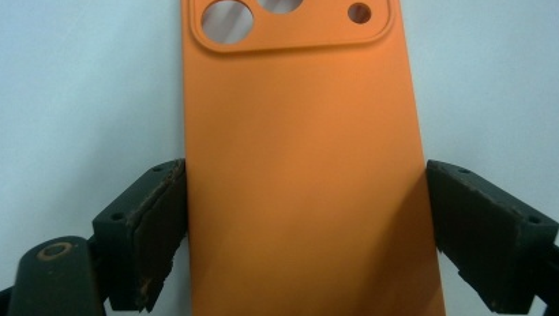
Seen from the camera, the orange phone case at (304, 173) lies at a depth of 8 centimeters.
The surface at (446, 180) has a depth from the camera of 8 centimeters.
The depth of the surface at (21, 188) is 10 centimeters.
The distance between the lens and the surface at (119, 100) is 11 centimeters.
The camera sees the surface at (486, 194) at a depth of 7 centimeters.
